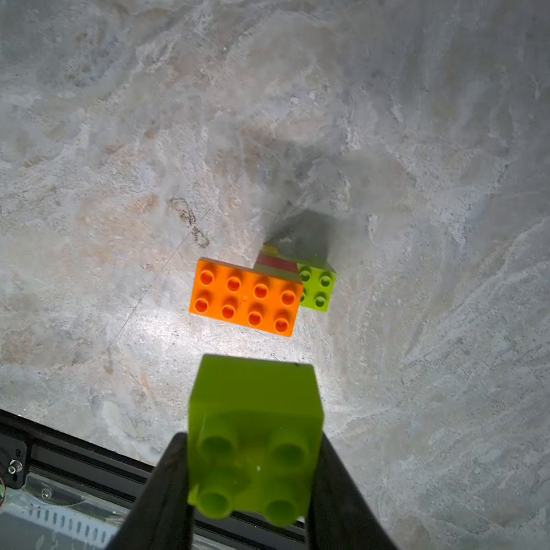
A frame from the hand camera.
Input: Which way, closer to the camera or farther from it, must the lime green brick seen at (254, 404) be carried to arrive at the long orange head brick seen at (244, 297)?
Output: farther
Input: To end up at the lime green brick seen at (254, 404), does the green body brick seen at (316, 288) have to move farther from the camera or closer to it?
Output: closer
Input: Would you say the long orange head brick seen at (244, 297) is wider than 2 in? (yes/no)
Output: no
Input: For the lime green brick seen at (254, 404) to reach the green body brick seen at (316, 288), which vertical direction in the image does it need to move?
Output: up
